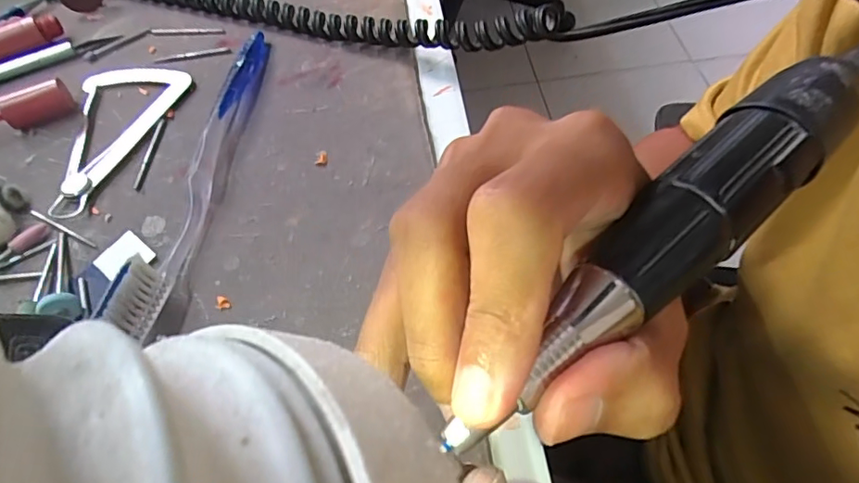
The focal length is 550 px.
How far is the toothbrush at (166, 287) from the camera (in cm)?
24.5
